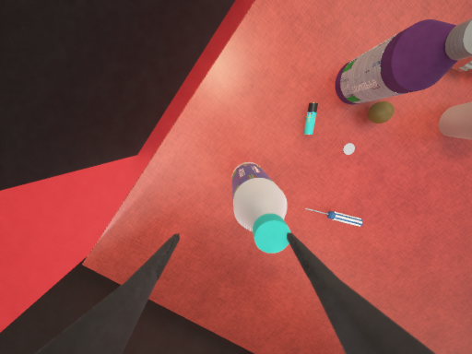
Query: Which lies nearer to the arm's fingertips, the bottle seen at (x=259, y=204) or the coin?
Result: The bottle
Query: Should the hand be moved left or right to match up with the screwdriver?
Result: Right
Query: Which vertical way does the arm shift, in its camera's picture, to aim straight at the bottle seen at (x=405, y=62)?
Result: Up
